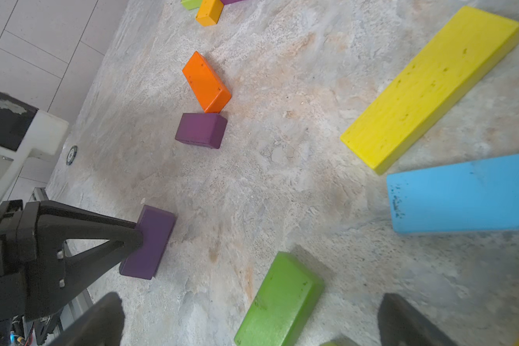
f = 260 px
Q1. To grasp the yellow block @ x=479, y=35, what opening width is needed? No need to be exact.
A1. around 3 cm

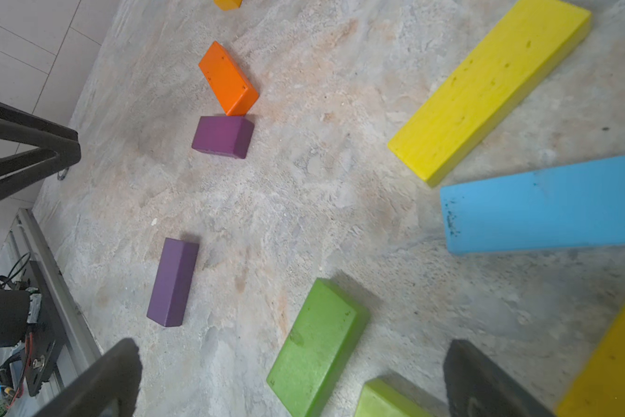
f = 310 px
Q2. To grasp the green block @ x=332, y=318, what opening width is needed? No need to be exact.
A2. around 3 cm

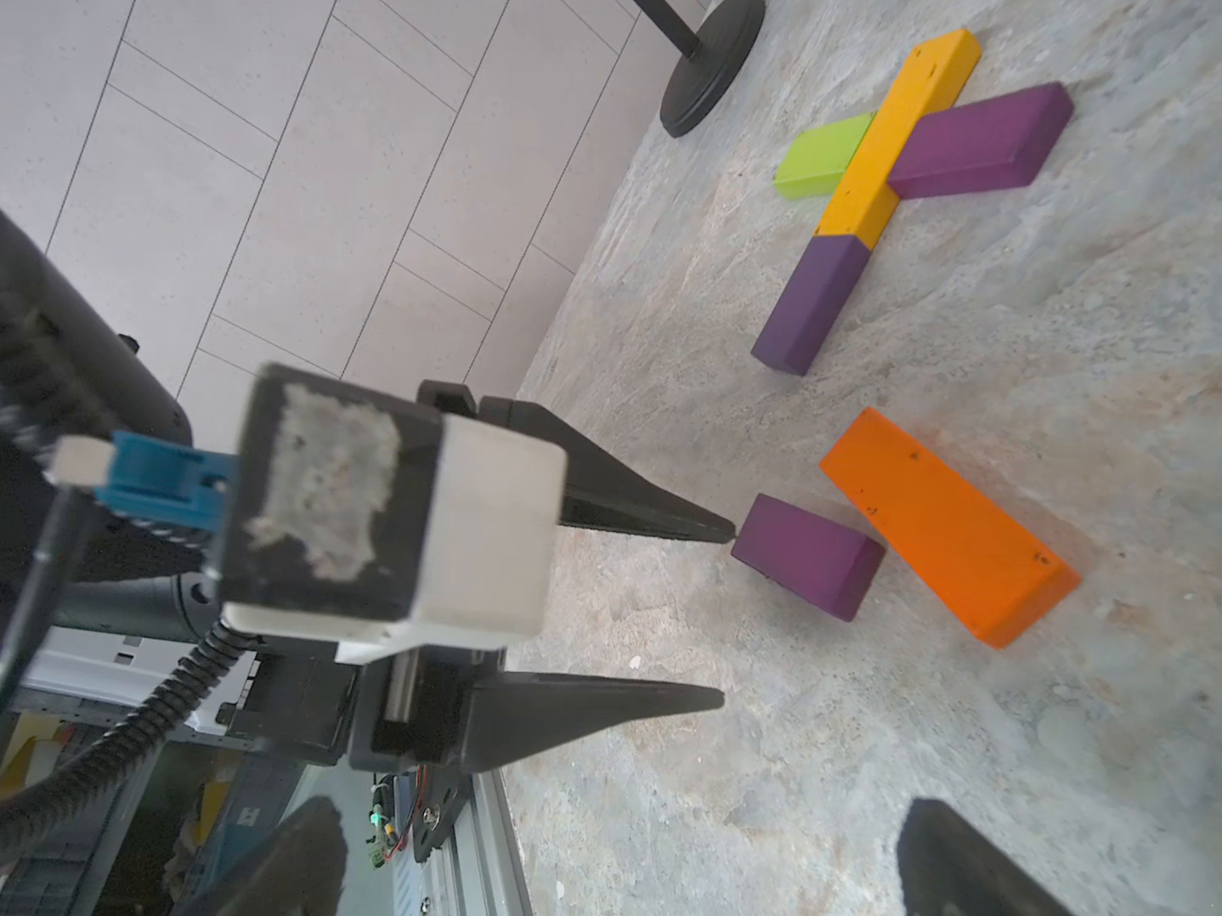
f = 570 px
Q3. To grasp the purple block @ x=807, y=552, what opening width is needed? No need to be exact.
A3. around 3 cm

